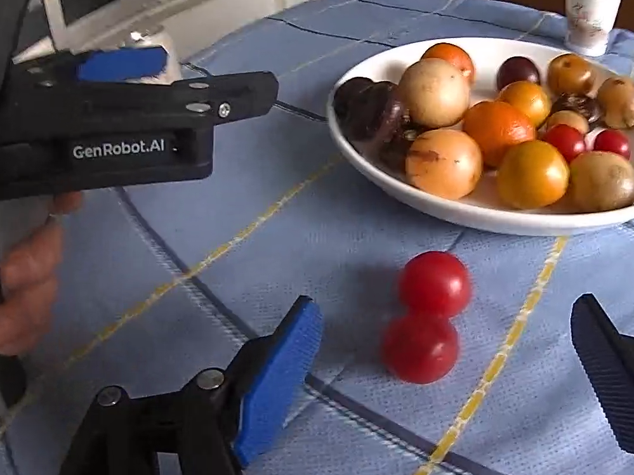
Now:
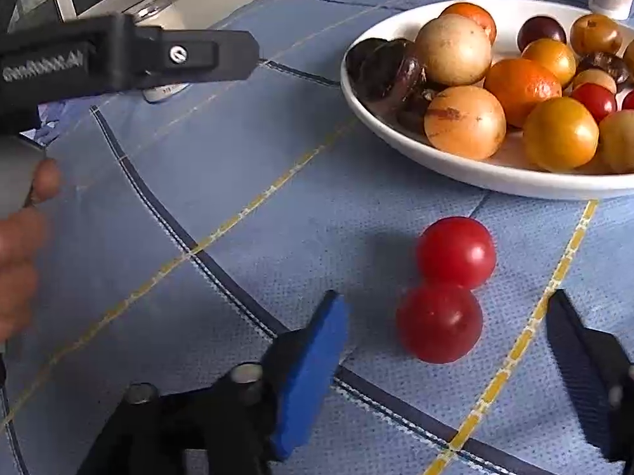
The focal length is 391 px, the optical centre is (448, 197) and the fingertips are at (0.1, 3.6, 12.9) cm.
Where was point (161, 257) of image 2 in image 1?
[154, 281]
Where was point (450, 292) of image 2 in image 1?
[430, 319]
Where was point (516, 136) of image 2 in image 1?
[491, 175]
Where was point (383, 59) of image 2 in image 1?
[369, 101]
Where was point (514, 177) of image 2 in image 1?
[488, 216]
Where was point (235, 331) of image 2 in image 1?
[227, 352]
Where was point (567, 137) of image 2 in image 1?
[538, 179]
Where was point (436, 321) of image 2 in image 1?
[416, 346]
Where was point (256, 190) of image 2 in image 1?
[245, 220]
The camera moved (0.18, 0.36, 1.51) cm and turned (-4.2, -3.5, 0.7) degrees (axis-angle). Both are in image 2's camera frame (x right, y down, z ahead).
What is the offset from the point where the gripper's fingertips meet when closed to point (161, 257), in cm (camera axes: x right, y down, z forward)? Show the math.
Same point in image 1: (154, 281)
Lens distortion: too large to triangulate
Depth ≈ 17.1 cm
Right of the camera ≈ -15.8 cm
Down from the camera ≈ 3.3 cm
Offset = (right, down, depth) - fingertips = (-15.8, 3.3, 17.1) - (0.1, 3.6, 12.9) = (-15.9, -0.3, 4.2) cm
Between the fingers? no
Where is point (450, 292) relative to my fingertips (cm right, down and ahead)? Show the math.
Same point in image 1: (430, 319)
Lens distortion: small
Without the rotation = (430, 319) rotated by (4.2, 3.5, -0.7) degrees = (455, 288)
Parallax in x = 455 - 450 = 5 px, too small to triangulate
Depth ≈ 13.0 cm
Right of the camera = (x - centre x) * depth / focal length = (450 - 448) * 13.0 / 391 = 0.1 cm
Down from the camera = (y - centre y) * depth / focal length = (292 - 197) * 13.0 / 391 = 3.2 cm
Offset = (right, down, depth) - fingertips = (0.1, 3.2, 13.0) - (0.1, 3.6, 12.9) = (0.0, -0.4, 0.1) cm
Between the fingers? yes
